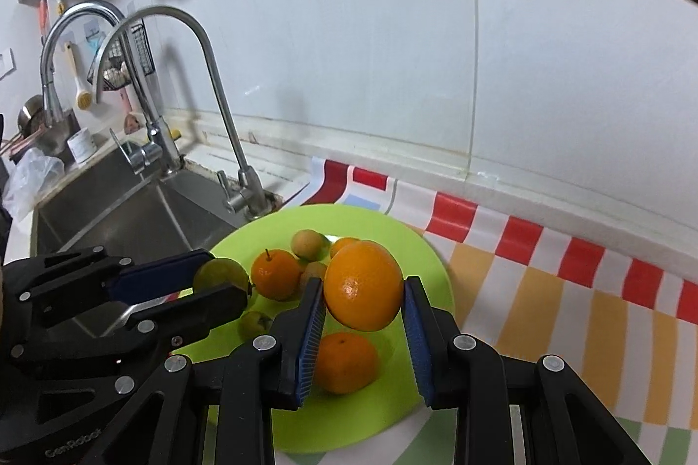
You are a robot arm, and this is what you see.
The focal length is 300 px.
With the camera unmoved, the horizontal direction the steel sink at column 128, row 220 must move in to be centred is right.
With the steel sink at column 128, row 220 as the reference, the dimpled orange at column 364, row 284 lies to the right in the picture.
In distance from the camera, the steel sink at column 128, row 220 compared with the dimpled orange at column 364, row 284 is farther.
